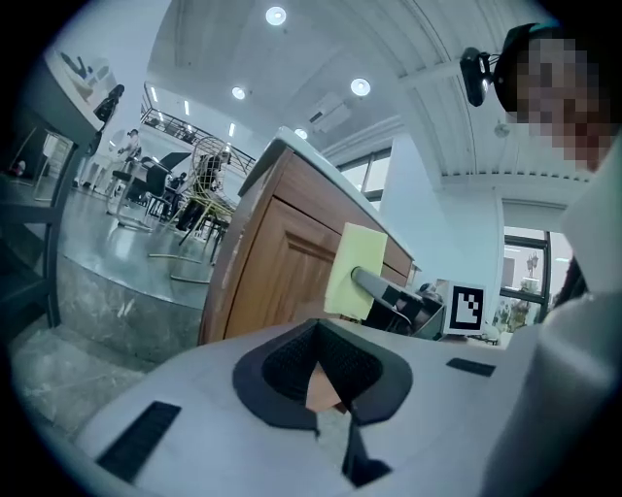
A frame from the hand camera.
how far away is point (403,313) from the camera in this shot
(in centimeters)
The camera is 16.0cm from point (403,313).
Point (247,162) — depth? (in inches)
Estimated at 210.1in.
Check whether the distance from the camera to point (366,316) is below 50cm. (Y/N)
Y
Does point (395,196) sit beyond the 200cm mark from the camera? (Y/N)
Y
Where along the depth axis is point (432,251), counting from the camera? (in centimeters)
Around 204.1cm.
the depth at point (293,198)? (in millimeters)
Around 193mm.
